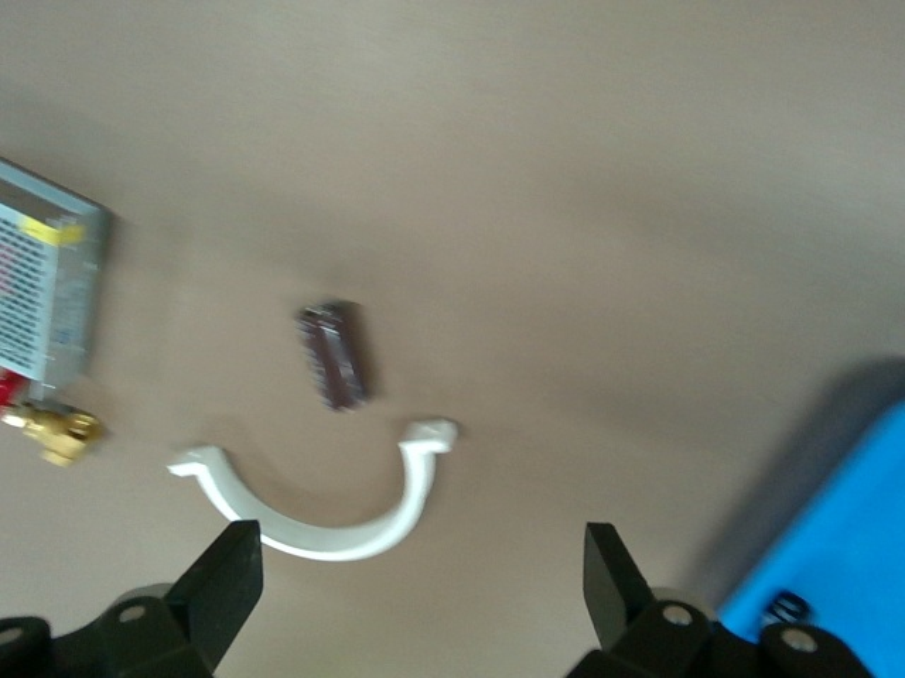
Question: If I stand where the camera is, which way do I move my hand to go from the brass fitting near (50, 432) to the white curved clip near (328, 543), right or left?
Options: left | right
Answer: right

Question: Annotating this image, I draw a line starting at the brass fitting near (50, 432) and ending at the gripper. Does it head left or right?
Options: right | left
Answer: right

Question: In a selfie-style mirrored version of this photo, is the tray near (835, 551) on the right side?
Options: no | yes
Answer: no

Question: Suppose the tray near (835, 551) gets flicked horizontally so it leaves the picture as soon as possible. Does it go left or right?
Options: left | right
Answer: right

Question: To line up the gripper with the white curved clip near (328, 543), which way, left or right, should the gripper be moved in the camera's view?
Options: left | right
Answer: left

